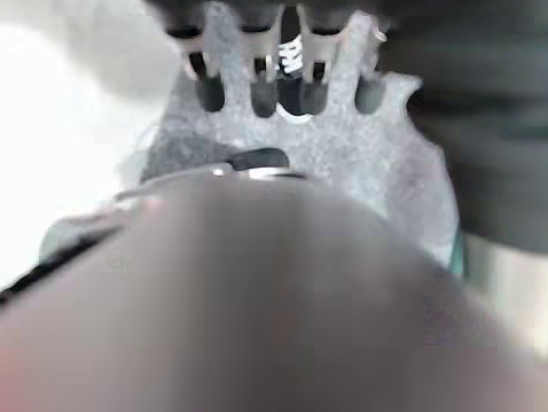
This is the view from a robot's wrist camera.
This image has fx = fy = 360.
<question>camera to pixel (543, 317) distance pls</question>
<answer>0.11 m</answer>
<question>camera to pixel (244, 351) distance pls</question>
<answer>0.09 m</answer>
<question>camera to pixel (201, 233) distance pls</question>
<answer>0.15 m</answer>
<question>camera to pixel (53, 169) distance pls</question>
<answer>0.62 m</answer>
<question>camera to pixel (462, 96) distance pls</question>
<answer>0.09 m</answer>
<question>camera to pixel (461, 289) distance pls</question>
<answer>0.12 m</answer>
